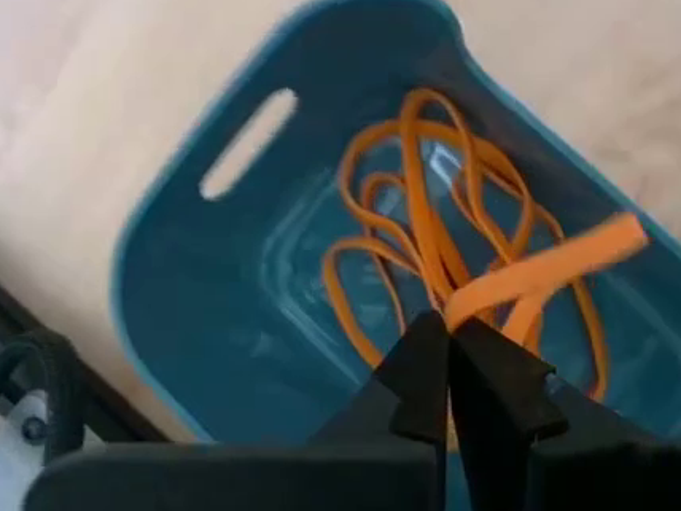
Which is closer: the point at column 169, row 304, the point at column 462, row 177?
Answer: the point at column 169, row 304
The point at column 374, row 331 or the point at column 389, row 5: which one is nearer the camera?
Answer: the point at column 389, row 5
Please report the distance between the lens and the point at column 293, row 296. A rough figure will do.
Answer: about 166 millimeters
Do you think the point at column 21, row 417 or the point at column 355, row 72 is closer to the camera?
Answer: the point at column 355, row 72
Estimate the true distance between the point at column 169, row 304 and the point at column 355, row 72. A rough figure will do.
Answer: about 74 millimeters
